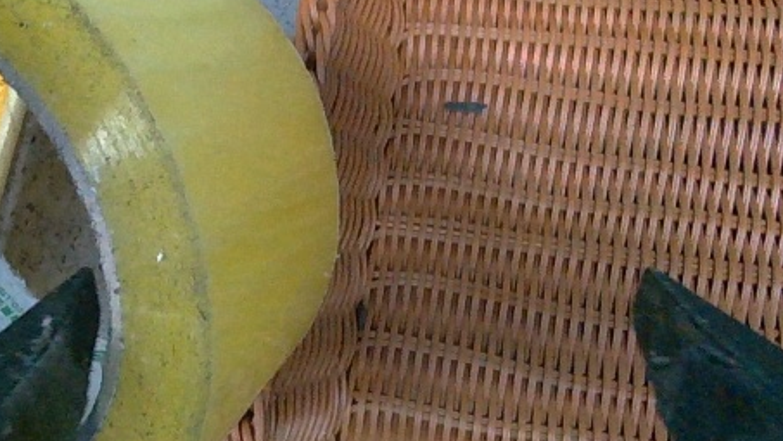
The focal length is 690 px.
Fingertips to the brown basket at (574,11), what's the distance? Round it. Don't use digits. nine inches
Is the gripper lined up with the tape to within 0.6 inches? no
